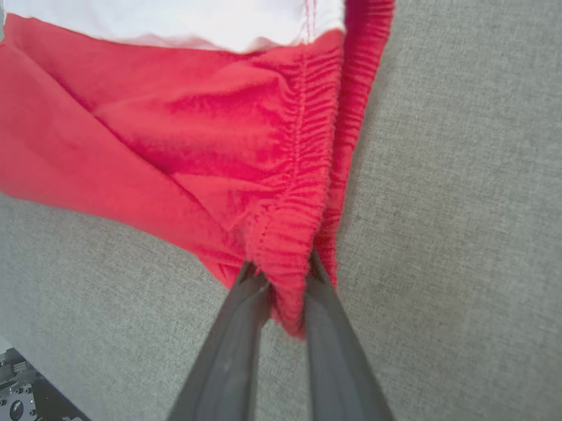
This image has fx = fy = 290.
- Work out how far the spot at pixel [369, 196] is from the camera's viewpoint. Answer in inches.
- Around 4.2 in.
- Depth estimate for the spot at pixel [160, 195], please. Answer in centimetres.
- About 12.3 cm.
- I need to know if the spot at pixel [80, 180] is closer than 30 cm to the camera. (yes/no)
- yes
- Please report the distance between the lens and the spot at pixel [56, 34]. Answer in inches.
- I'd estimate 6.6 in.
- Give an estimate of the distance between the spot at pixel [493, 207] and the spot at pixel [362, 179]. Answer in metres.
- The distance is about 0.045 m.
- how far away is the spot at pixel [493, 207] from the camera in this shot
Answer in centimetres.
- Maybe 9.5 cm.
